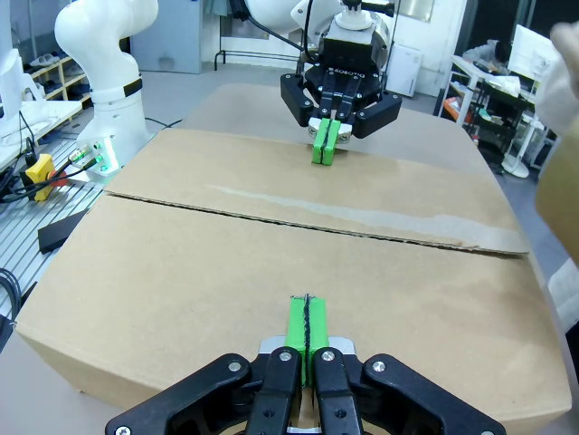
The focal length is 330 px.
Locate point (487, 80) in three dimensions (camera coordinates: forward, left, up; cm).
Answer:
(210.1, -156.5, 116.2)

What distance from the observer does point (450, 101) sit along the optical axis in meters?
2.646

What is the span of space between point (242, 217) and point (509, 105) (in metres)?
2.886

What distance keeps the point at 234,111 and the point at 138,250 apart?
0.476m

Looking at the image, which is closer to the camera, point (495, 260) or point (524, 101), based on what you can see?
point (495, 260)

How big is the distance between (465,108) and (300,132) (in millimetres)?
2424

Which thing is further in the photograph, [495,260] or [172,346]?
[495,260]

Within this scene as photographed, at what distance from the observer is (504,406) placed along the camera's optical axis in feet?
0.416

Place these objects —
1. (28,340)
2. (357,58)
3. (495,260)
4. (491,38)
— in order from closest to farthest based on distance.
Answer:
1. (28,340)
2. (495,260)
3. (357,58)
4. (491,38)

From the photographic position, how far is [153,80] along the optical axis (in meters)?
3.137

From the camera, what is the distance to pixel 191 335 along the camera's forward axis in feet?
0.495

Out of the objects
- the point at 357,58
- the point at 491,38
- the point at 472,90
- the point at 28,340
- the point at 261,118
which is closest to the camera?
the point at 28,340

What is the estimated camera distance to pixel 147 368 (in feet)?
0.442

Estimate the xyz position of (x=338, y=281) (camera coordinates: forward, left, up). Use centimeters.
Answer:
(18.6, -2.8, -3.2)

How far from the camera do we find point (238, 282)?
18.0 cm

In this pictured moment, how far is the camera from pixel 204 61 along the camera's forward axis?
3515 mm

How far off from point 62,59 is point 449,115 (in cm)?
358.1

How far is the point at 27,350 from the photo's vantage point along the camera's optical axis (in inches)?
8.56

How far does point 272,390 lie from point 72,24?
22.56 inches

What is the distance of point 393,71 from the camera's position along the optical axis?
3.235 m

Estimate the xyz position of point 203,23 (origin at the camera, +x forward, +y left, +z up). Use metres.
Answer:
(3.133, 0.995, 2.300)

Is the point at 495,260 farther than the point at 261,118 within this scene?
No

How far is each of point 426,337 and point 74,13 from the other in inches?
23.96
